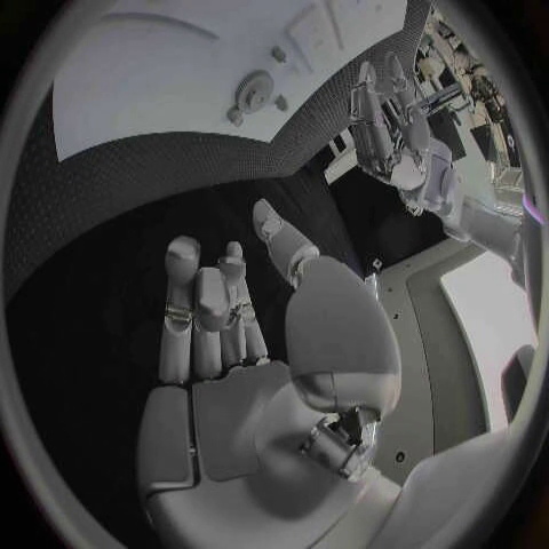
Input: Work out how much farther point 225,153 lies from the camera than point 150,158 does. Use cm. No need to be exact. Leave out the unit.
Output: 12
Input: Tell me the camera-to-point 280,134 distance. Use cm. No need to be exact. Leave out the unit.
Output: 33
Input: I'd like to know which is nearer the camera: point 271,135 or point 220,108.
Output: point 220,108
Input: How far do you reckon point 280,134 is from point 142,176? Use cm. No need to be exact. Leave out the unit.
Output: 32
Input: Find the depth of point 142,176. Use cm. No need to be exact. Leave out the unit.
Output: 16
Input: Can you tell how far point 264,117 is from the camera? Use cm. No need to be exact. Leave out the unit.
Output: 24
